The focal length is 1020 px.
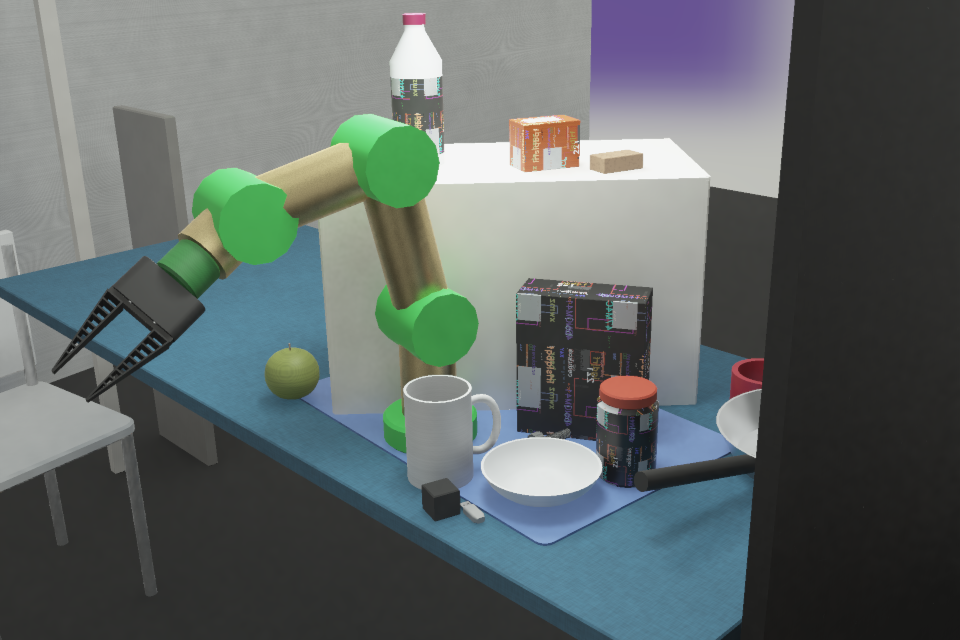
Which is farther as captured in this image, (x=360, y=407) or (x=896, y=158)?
(x=360, y=407)

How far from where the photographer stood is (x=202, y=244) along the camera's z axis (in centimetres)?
110.5

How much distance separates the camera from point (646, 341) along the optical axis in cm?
125.1

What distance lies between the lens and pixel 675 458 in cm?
125.0

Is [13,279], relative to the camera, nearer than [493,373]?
No

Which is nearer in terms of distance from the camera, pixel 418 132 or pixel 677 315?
pixel 418 132

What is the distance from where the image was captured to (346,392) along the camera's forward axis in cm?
137.3

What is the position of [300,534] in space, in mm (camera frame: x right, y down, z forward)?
(-477, 570, 2705)

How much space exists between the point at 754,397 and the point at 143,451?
2340 mm

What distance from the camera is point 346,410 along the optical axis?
1383mm

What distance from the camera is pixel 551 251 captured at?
4.300ft

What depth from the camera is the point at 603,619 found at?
0.963m

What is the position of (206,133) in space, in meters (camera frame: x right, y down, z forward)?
(-1.080, -0.736, 4.016)

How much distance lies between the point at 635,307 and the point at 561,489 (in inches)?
9.21

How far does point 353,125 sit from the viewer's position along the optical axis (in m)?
1.164

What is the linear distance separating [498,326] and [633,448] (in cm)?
27.5

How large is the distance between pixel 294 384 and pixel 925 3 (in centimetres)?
93.6
